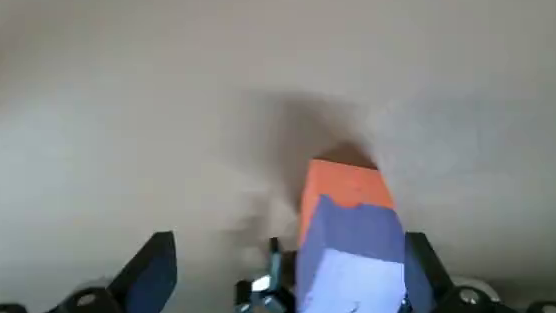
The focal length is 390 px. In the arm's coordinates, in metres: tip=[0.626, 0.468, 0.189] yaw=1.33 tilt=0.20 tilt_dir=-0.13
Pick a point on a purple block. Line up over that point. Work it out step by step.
Purple block: pixel (353, 272)
Spot straight below the gripper: (299, 97)
Error right in the picture ≈ 0.034 m
Error up in the picture ≈ -0.081 m
Picture right, in the arm's axes = (cos(yaw), sin(yaw)) = (cos(1.33), sin(1.33)) = (0.238, 0.971)
Picture up, in the arm's axes = (-sin(yaw), cos(yaw)) = (-0.971, 0.238)
Move = error right × picture right + error up × picture up = 0.034 × (0.238, 0.971) + (-0.081) × (-0.971, 0.238) = (0.087, 0.014) m
Goal = tip + move = (0.626, 0.468) + (0.087, 0.014) = (0.713, 0.482) m
Distance to move = √(0.087² + 0.014²) = 0.088 m
Lined up to begin with (within 0.02 m)? 0.088 ≥ 0.02, so no
